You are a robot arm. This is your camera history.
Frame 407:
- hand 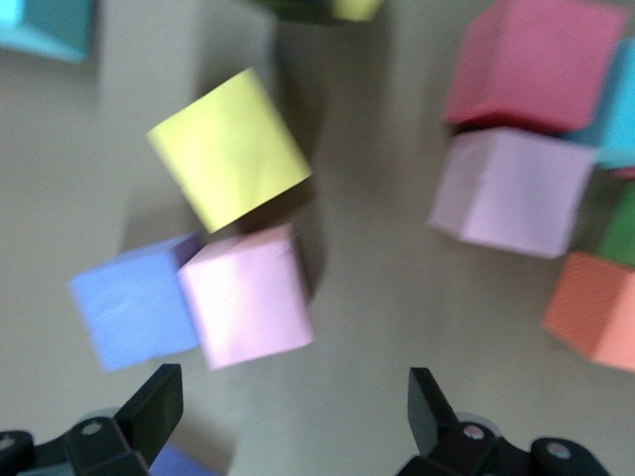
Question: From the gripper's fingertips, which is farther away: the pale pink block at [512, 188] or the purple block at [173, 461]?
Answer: purple block

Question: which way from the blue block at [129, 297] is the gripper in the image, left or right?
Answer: right

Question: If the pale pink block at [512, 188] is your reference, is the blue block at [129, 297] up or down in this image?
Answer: down

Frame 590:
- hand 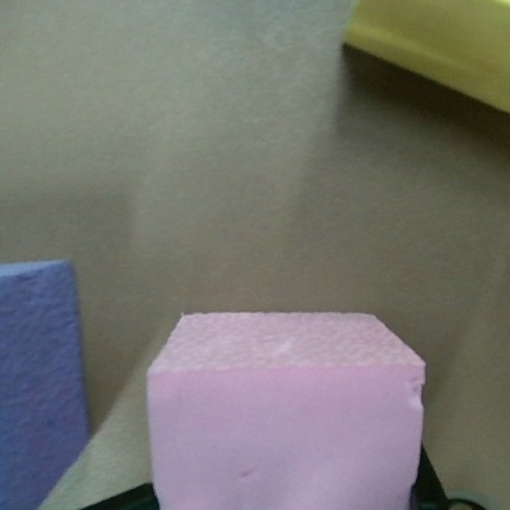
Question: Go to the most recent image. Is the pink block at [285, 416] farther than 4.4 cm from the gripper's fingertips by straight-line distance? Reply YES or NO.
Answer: YES.

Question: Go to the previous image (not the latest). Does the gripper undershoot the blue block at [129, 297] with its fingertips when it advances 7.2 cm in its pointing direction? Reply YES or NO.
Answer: NO.

